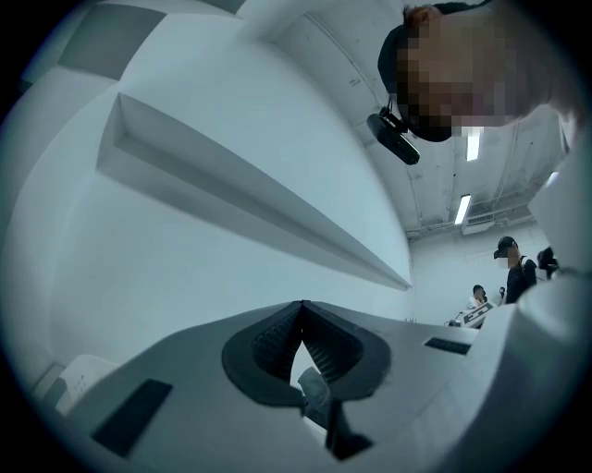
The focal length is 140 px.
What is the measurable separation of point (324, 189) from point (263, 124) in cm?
32.5

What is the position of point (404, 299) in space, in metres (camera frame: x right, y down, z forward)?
(2.326, 1.413, 2.453)

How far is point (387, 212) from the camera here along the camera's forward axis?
1516 millimetres

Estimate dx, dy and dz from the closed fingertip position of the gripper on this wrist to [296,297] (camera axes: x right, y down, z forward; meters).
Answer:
(-0.015, 0.206, 0.437)

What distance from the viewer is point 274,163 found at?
373 millimetres

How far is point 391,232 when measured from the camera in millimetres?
1492

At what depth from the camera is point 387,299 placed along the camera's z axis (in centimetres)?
149.5

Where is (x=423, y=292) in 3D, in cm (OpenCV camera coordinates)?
(338.5, 155.2, 287.1)

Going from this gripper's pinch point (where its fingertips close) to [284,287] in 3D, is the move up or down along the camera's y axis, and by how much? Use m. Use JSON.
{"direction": "down", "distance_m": 0.149}

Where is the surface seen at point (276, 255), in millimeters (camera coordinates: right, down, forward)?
(-83, 76, 517)

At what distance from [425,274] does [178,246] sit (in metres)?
4.74

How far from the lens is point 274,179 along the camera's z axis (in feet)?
1.21

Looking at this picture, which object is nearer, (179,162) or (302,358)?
(179,162)

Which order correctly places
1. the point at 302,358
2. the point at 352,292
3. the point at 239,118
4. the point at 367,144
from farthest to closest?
the point at 367,144 → the point at 352,292 → the point at 302,358 → the point at 239,118

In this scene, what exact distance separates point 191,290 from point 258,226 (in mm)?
290

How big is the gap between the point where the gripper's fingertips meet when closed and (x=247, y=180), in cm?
38.3

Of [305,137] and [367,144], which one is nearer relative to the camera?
[305,137]

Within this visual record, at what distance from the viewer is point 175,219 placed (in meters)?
0.30

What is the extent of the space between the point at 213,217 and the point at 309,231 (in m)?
0.41

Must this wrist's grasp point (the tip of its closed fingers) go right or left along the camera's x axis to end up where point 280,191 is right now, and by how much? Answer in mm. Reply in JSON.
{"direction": "left", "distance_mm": 61}

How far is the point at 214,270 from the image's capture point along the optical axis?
0.36 metres

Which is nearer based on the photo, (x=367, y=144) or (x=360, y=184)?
(x=360, y=184)

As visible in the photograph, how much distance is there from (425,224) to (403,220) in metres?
0.71

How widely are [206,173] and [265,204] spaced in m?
0.22

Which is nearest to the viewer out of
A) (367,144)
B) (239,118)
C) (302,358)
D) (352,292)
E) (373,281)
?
(239,118)

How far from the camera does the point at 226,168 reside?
1.127ft

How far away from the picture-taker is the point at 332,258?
2.558 ft
